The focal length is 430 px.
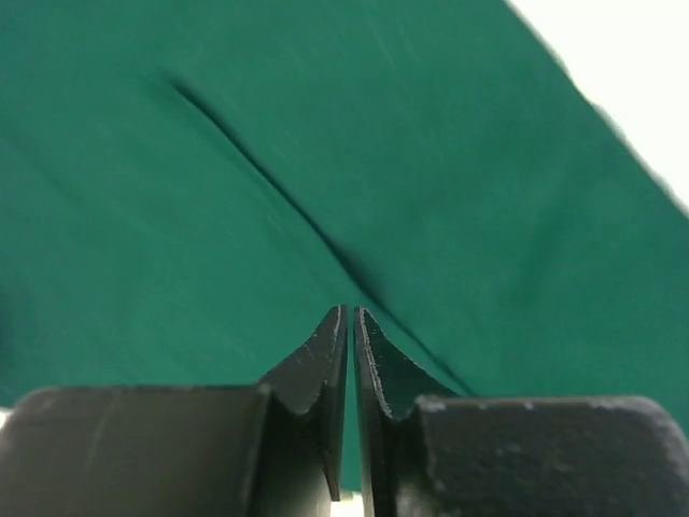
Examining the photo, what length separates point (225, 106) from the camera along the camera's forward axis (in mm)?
257

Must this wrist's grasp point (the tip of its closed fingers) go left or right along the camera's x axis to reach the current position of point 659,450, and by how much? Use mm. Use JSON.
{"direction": "right", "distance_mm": 24}

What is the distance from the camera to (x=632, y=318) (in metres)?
0.241

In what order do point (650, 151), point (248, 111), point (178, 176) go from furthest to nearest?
point (178, 176)
point (248, 111)
point (650, 151)

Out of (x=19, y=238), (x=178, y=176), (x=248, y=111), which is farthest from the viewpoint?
(x=19, y=238)

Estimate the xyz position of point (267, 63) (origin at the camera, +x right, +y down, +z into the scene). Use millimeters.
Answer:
(-49, -116, 242)

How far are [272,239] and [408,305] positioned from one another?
0.324ft

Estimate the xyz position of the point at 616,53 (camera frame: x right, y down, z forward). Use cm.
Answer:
(12.8, -10.3, 20.4)

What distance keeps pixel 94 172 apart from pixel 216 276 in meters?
0.112

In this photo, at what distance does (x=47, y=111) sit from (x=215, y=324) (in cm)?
18.7

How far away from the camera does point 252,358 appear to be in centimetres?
32.1

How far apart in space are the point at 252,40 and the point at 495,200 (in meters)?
0.166

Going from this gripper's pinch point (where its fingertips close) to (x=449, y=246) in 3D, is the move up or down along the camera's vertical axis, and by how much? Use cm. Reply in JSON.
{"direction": "up", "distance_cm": 2.9}

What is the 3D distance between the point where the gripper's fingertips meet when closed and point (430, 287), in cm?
12.6

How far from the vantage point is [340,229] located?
26.8 cm

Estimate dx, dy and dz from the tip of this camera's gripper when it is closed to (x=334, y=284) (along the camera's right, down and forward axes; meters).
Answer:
(-0.011, -0.005, 0.132)

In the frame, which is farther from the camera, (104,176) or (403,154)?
(104,176)

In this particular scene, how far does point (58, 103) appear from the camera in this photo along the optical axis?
0.927 ft

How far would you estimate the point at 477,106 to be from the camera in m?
0.224

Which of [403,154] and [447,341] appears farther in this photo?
[447,341]

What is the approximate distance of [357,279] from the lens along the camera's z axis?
276 mm

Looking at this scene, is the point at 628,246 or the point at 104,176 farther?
the point at 104,176

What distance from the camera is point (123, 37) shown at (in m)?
0.256

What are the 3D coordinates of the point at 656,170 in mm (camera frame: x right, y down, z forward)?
(156, -49, 216)

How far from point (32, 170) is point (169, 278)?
0.416ft

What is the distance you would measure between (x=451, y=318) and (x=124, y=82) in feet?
0.841

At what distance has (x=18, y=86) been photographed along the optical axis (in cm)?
28.5
